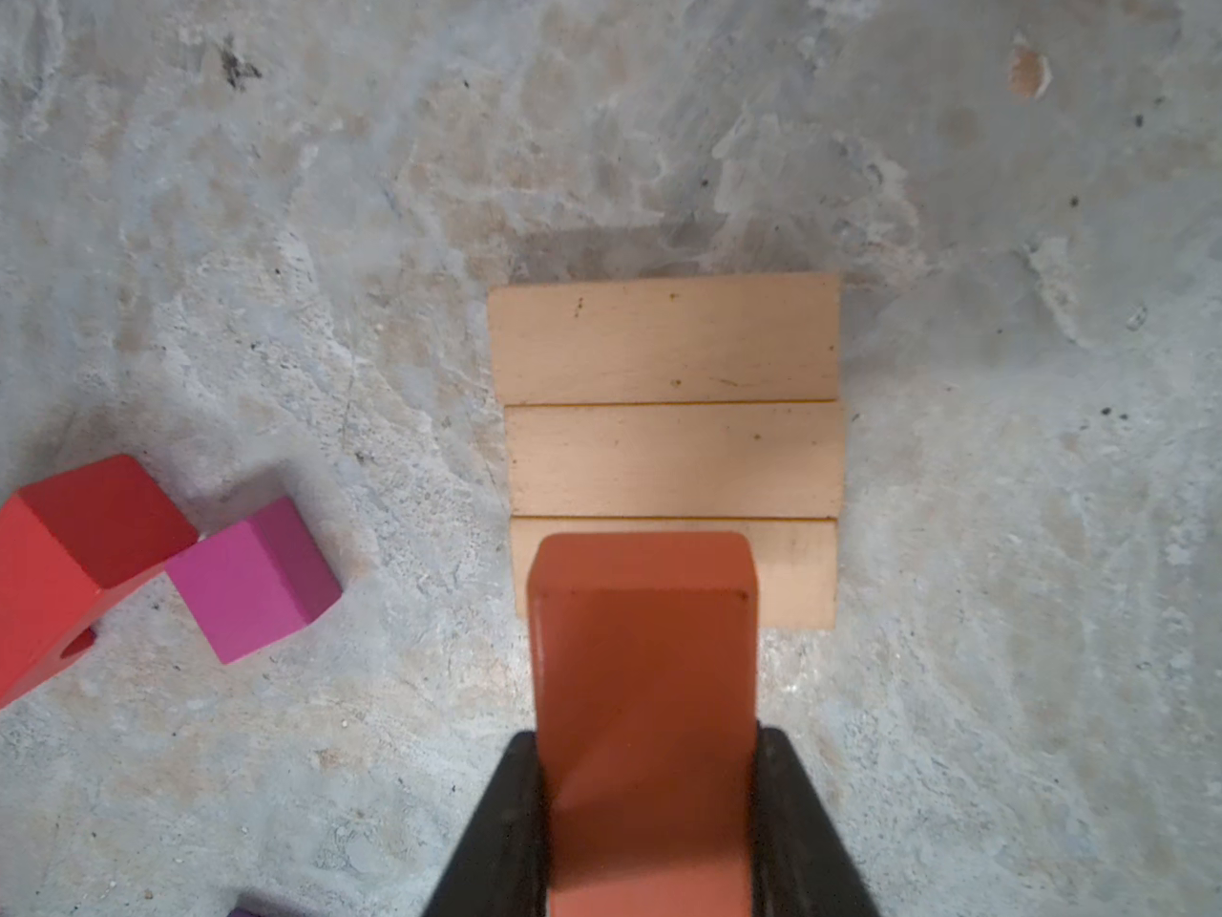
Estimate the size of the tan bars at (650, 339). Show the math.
True size ≈ 7.5 cm
Edge pixels: (490, 342), (840, 337)
Size in pixels = √((840 − 490)² + (342 − 337)²) = 350 px
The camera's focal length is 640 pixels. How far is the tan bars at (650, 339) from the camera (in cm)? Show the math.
Depth = focal length × true size / size in pixels = 640 × 7.5 / 350 = 13.7 cm
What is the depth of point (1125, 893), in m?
0.166
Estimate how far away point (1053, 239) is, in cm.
13.8
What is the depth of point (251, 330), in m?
0.163
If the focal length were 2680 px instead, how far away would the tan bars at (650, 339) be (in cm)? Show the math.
Depth = focal length × true size / size in pixels = 2680 × 7.5 / 350 = 57.4 cm
